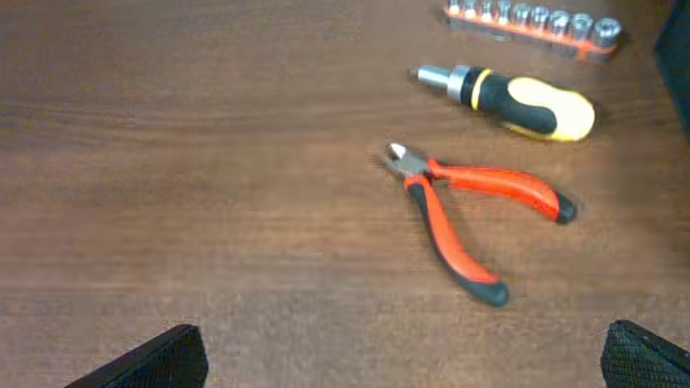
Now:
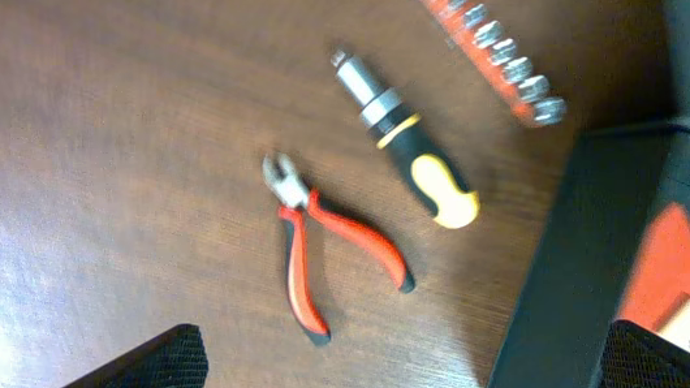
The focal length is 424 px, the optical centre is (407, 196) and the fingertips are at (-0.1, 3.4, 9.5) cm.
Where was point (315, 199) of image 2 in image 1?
[434, 162]
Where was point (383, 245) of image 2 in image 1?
[519, 176]
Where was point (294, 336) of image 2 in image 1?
[466, 313]
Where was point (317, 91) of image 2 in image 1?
[407, 103]
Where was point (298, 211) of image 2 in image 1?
[422, 175]
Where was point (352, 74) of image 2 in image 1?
[426, 72]
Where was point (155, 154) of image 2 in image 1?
[289, 186]
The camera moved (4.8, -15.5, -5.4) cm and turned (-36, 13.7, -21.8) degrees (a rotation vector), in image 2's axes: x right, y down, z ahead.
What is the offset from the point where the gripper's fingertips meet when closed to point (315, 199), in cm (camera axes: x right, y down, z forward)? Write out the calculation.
In image 1: (434, 162)
Lens distortion: small
With the camera's turn undone = (434, 162) rotated by (36, -13.7, 21.8) degrees = (401, -167)
Parallax in y = -167 − 199 = -366 px
Pixels from centre = -167 − 196 = -363 px
Depth = (focal length × move down − pixels from centre × move ahead) / parallax = (424 × (-15.5) − (-363) × (-5.4)) / (-366) = (-6572 − 1960.2) / (-366) = -8532.2 / (-366) = 23.3 cm
Right of the camera = (x − centre x) × depth / focal length = (315 − 407) × 23.3 / 424 = -5.1 cm
Down from the camera = (y − centre y) × depth / focal length = (199 − 196) × 23.3 / 424 = 0.2 cm
From the fingertips = (right, down, depth) − fingertips = (-5.1, 0.2, 23.3) − (-0.1, 3.4, 9.5) = (-5.0, -3.2, 13.8) cm
Between the fingers? no
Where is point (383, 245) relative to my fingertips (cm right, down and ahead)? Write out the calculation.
In image 1: (519, 176)
Lens distortion: small
With the camera's turn undone = (519, 176) rotated by (36, -13.7, 21.8) degrees = (485, -91)
Parallax in y = -91 − 245 = -336 px
Pixels from centre = -91 − 196 = -287 px
Depth = (focal length × move down − pixels from centre × move ahead) / parallax = (424 × (-15.5) − (-287) × (-5.4)) / (-336) = (-6572 − 1549.8) / (-336) = -8121.8 / (-336) = 24.2 cm
Right of the camera = (x − centre x) × depth / focal length = (383 − 407) × 24.2 / 424 = -1.4 cm
Down from the camera = (y − centre y) × depth / focal length = (245 − 196) × 24.2 / 424 = 2.8 cm
From the fingertips = (right, down, depth) − fingertips = (-1.4, 2.8, 24.2) − (-0.1, 3.4, 9.5) = (-1.3, -0.6, 14.7) cm
Between the fingers? no
